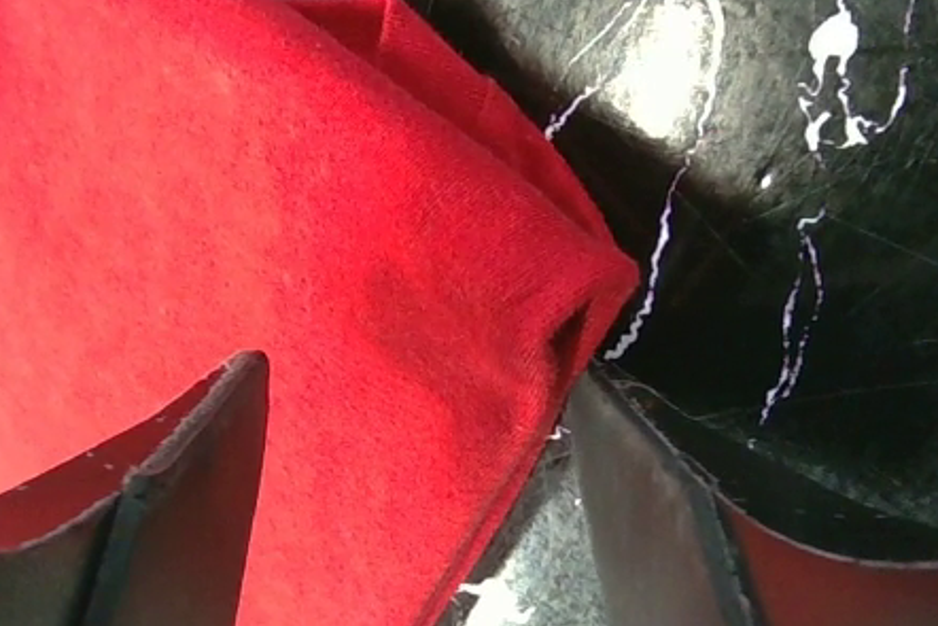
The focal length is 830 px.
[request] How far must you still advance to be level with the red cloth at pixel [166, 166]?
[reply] Approximately 46 mm.
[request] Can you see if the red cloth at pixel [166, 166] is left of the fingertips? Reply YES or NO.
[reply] YES.
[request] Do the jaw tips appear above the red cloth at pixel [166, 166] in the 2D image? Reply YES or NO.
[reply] NO.
